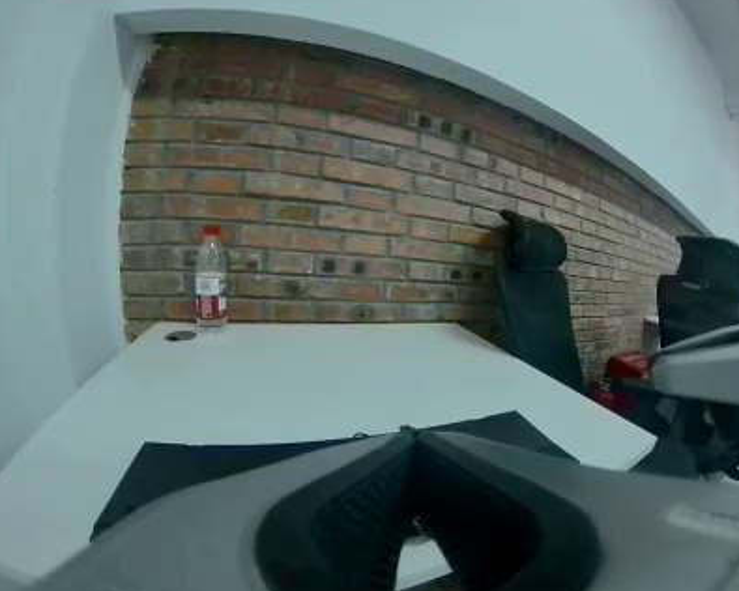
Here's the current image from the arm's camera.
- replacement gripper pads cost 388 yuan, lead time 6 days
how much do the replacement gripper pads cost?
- 388 yuan
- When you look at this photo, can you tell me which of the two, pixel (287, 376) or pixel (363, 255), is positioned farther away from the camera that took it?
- pixel (363, 255)
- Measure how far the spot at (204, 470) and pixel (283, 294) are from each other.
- 48.9cm
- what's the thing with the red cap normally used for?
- It's normally used for holding water or another drink.
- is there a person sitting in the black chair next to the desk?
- No, it's empty.
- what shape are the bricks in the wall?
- Rectangular
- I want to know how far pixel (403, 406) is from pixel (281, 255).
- 45.6cm
